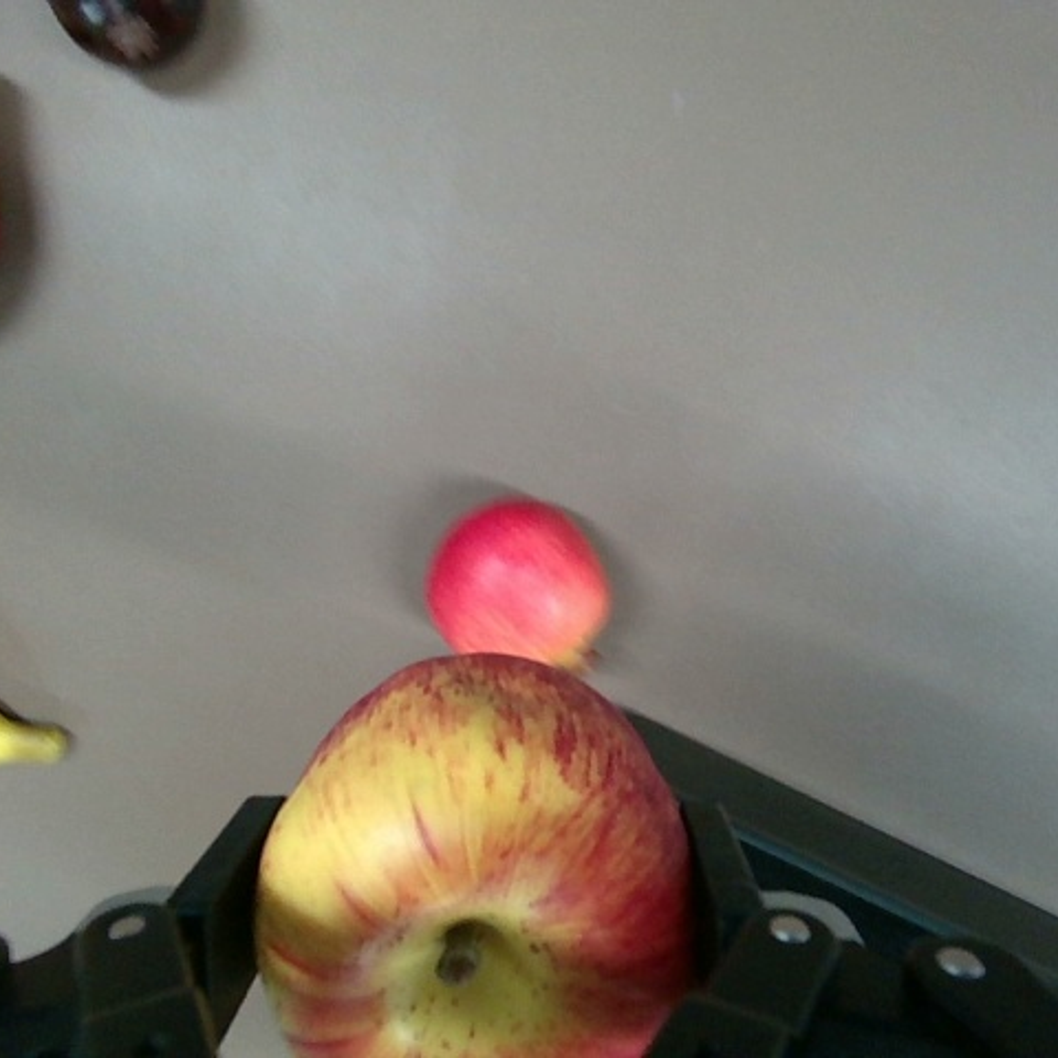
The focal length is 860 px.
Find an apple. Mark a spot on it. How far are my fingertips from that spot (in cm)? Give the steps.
Where the fingertips would meet: at (482, 861), depth ≈ 16.4 cm
Apple: at (472, 891), depth ≈ 11.7 cm
Ahead = object depth - fingertip depth = 11.7 - 16.4 = -4.7 cm
Right of the fingertips ≈ 0.2 cm
Down from the fingertips ≈ -1.4 cm
Total distance = sqrt(ahead^2 + right^2 + down^2) = sqrt((-4.7)^2 + 0.2^2 + (-1.4)^2) = 4.9 cm
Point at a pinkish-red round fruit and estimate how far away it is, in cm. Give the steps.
Position in the image: (516, 583)
Edge pixels: (431, 564), (610, 593)
Span in pixels = sqrt((610 - 431)^2 + (593 - 564)^2) = 181 px
Real span ≈ 7.7 cm
Distance = focal length * real span / span in pixels = 860 * 7.7 / 181 = 36.6 cm
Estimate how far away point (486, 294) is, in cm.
39.3
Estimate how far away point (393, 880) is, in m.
0.115
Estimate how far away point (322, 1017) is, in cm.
12.0
